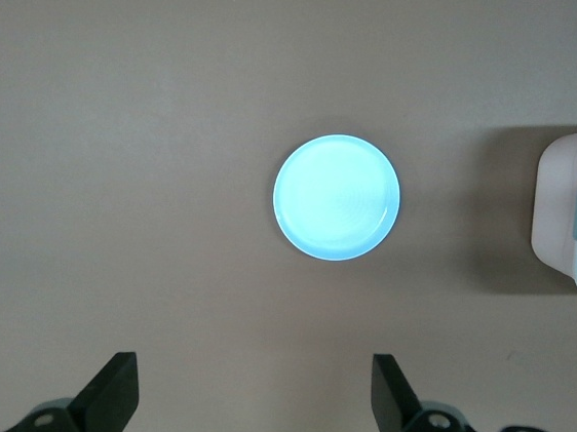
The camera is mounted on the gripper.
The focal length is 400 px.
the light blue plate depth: 60.2 centimetres
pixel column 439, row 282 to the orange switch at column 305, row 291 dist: not visible
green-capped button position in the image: not in view
